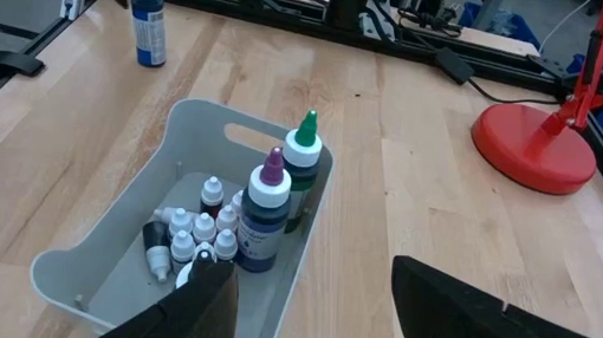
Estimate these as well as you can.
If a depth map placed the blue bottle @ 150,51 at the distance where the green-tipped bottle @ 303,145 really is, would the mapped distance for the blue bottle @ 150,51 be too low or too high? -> too low
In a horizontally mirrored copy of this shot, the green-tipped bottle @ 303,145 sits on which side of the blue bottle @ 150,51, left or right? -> left
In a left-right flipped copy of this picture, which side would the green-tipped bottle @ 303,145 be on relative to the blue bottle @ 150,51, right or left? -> left
